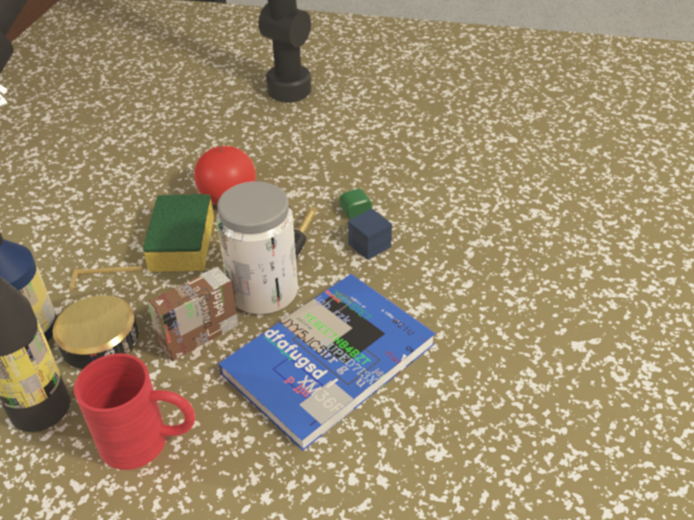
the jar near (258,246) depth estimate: 779 millimeters
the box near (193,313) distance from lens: 786 millimeters
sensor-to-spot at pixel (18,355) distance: 673 millimeters
